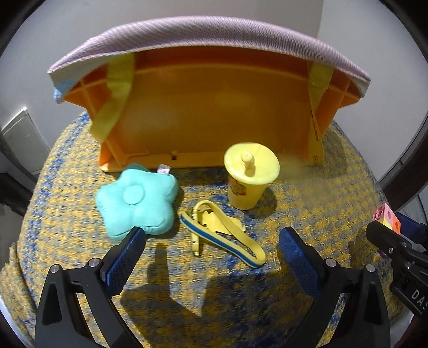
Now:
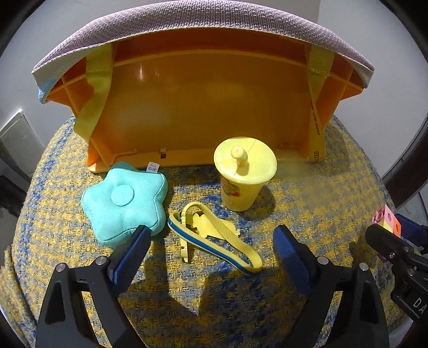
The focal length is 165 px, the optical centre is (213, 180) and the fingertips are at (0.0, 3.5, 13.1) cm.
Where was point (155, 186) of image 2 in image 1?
[165, 186]
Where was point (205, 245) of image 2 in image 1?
[215, 239]
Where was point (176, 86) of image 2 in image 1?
[190, 94]
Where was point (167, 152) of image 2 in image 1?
[178, 155]
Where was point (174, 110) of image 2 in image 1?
[186, 116]
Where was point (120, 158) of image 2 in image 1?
[132, 158]
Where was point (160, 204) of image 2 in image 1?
[169, 204]
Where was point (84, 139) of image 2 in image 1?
[97, 139]
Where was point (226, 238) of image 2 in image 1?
[233, 234]
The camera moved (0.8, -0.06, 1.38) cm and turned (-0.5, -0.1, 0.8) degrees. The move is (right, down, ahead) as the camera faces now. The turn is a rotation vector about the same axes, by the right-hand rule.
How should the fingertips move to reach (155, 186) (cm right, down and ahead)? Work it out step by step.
Match in image 1: (165, 186)
Lens distortion: too large to triangulate
Depth ≈ 13.6 cm
Right of the camera = (x − centre x) × depth / focal length = (155 − 213) × 13.6 / 165 = -4.8 cm
Down from the camera = (y − centre y) × depth / focal length = (186 − 180) × 13.6 / 165 = 0.5 cm
Offset = (right, down, depth) − fingertips = (-4.8, 0.5, 13.6) − (0.0, 3.5, 13.1) = (-4.8, -3.0, 0.5) cm
Is that point where the fingertips would close? no
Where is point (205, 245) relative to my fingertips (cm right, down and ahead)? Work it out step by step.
Match in image 1: (215, 239)
Lens distortion: too large to triangulate
Depth ≈ 11.8 cm
Right of the camera ≈ -0.6 cm
Down from the camera ≈ 5.0 cm
Offset = (right, down, depth) − fingertips = (-0.6, 5.0, 11.8) − (0.0, 3.5, 13.1) = (-0.6, 1.5, -1.3) cm
Is that point where the fingertips would close? maybe
